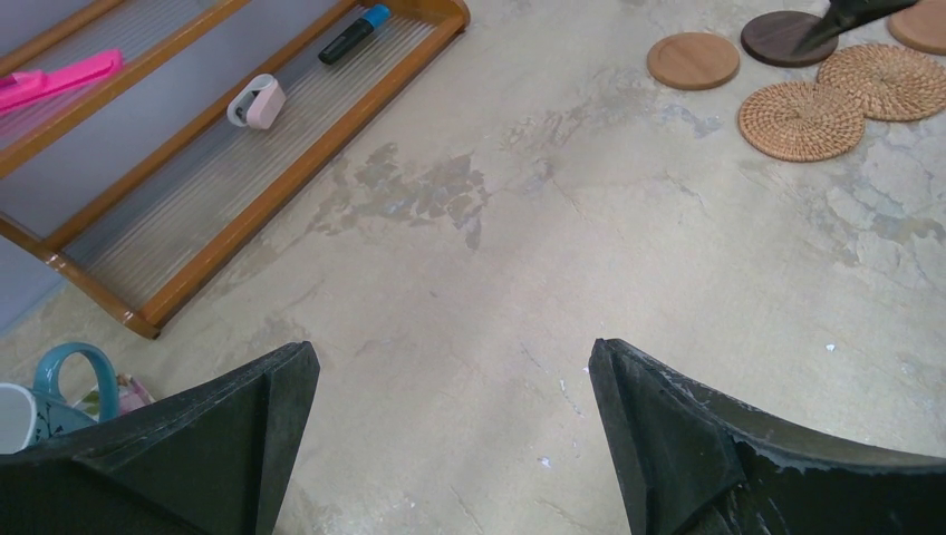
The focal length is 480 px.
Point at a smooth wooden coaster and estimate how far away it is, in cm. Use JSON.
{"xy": [917, 22], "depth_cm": 47.4}
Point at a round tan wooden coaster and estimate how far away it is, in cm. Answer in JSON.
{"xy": [691, 58], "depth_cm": 49.8}
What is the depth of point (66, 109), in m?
0.33
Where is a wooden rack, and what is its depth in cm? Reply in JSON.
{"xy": [140, 250], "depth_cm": 46.5}
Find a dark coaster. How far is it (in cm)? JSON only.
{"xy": [773, 32], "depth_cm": 49.9}
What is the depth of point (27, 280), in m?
0.45
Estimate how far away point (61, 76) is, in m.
0.36
